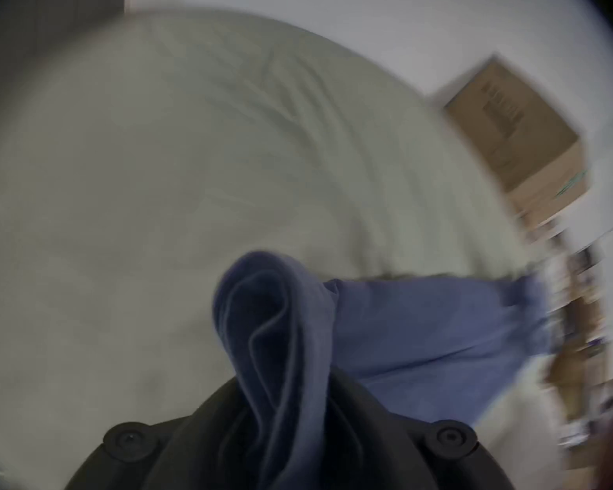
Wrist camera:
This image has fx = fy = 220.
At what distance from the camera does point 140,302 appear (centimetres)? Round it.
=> Its depth is about 10 cm.
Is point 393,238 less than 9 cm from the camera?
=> no
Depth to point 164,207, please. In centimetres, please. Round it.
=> Looks like 13 cm.
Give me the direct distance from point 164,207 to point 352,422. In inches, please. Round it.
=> Best guess: 6 in.
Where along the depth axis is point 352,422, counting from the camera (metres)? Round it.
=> It's 0.05 m away.
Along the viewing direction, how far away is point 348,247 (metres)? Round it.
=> 0.17 m from the camera.
